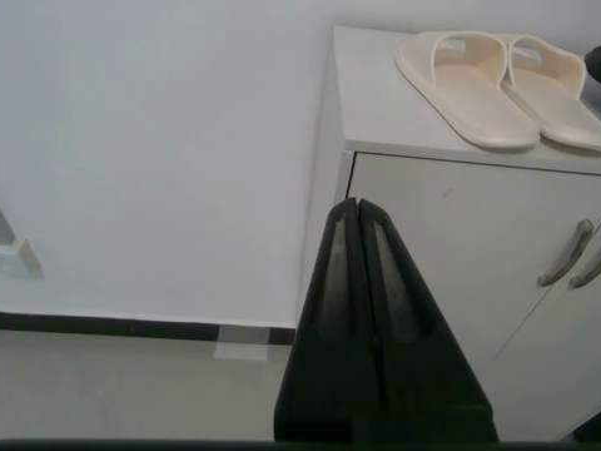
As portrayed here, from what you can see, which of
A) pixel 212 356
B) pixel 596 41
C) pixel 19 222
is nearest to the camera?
pixel 596 41

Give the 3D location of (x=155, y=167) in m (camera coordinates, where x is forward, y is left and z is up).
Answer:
(0.597, 0.205, 0.083)

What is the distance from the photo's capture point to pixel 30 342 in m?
0.833

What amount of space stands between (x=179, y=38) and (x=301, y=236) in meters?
0.328

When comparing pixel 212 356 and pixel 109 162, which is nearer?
pixel 109 162

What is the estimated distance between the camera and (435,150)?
0.944 ft

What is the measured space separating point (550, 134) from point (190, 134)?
433 millimetres

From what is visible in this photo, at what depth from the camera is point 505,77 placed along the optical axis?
1.091 feet

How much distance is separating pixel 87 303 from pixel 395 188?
70.2cm

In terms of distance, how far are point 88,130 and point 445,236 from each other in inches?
19.01

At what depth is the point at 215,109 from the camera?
0.539 meters

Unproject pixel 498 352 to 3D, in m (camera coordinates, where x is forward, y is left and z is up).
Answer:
(0.473, -0.238, -0.152)

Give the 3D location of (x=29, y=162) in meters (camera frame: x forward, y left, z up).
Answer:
(0.598, 0.382, 0.089)

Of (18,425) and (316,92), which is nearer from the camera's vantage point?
(316,92)

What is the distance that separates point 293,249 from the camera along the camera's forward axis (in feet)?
2.275

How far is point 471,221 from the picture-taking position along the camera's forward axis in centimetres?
33.5

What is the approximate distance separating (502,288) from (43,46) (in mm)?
584

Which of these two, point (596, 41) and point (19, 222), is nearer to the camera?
point (596, 41)

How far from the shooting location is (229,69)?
510 millimetres

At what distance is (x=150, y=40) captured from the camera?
49.1cm

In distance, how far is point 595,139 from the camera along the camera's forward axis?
0.948 feet

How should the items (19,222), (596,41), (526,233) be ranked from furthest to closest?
1. (19,222)
2. (596,41)
3. (526,233)

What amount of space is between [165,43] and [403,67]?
29.6 cm
